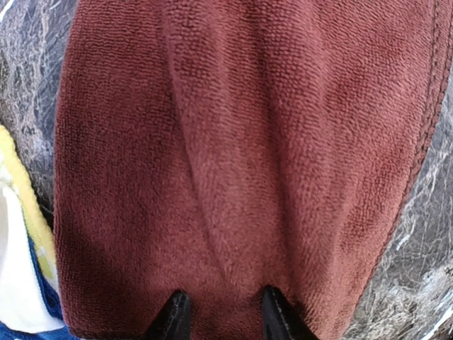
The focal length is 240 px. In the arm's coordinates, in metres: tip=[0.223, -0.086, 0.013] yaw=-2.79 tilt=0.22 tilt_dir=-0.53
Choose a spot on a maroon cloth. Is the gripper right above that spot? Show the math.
Maroon cloth: at (243, 141)
Where the gripper would land: (226, 297)
Gap right in the image ≈ 0.006 m
Gap up in the image ≈ 0.065 m
Image right, in the arm's axes = (cos(yaw), sin(yaw)) = (cos(-2.79), sin(-2.79)) = (-0.939, -0.344)
Image up, in the arm's axes = (-sin(yaw), cos(yaw)) = (0.344, -0.939)
Move = gap right · image right + gap up · image up = 0.006 · (-0.939, -0.344) + 0.065 · (0.344, -0.939) = (0.017, -0.063) m
Target = tip + move = (0.223, -0.086) + (0.017, -0.063) = (0.240, -0.149) m
Length of the move = √(0.017² + (-0.063)²) = 0.065 m
Lined up (within 0.02 m)? 0.065 ≥ 0.02, so no
